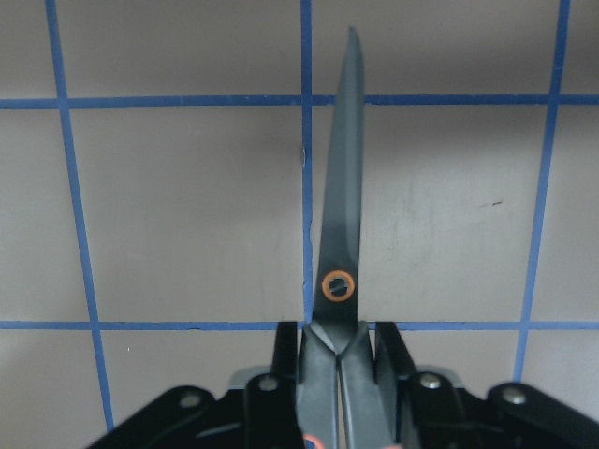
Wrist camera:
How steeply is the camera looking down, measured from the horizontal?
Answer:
77 degrees
